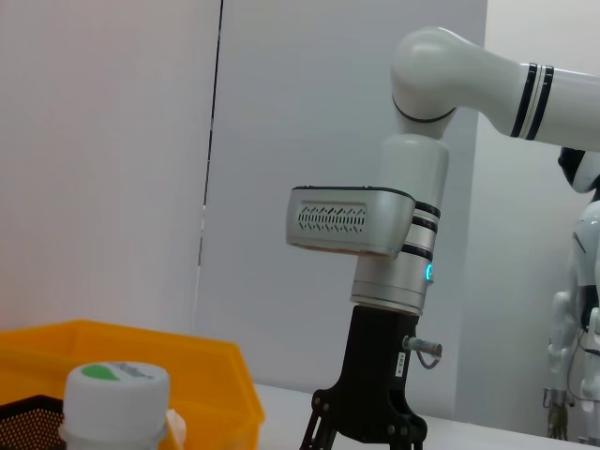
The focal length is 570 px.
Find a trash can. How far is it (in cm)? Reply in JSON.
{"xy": [142, 367], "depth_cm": 19.1}
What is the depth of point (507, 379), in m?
2.379
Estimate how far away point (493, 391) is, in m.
2.394
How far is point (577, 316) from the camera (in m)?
1.988
